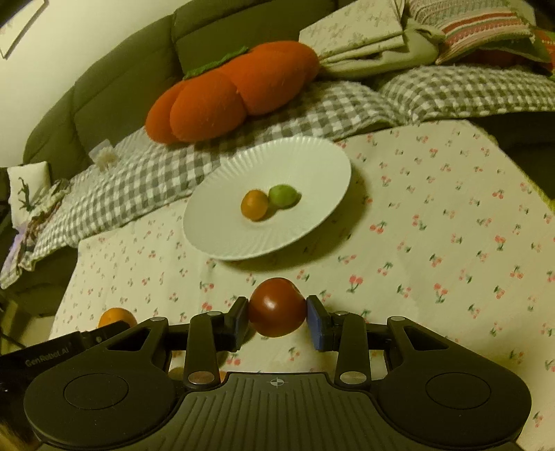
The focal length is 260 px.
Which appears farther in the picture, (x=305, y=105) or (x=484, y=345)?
(x=305, y=105)

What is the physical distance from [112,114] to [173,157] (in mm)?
689

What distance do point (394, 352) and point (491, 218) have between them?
0.23m

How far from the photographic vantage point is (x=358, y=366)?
62mm

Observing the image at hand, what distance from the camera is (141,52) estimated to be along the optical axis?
688mm

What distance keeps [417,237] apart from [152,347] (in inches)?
9.28

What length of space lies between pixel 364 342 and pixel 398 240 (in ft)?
0.60

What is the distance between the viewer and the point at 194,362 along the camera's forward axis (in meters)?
0.06

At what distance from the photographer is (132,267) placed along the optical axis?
35.9cm

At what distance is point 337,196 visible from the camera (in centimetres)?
24.7

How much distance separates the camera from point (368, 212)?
0.878 ft

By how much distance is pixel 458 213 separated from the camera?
22.1cm

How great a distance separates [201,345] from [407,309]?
171mm

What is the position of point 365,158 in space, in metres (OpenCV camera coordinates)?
(0.118, -0.110, 0.325)

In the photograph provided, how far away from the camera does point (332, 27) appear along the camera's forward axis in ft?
1.55

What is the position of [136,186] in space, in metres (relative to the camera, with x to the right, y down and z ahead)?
(-0.270, -0.102, 0.435)

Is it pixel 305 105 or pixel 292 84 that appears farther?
pixel 305 105

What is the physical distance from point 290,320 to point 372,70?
0.53 m

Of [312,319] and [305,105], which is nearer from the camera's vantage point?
[312,319]

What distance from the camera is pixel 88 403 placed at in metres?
0.04

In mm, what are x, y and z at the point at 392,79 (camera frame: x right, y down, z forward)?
(237, -333, 425)

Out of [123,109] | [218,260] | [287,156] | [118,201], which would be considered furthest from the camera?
[123,109]

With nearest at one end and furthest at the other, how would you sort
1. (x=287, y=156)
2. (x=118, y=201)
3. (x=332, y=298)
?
(x=332, y=298), (x=287, y=156), (x=118, y=201)
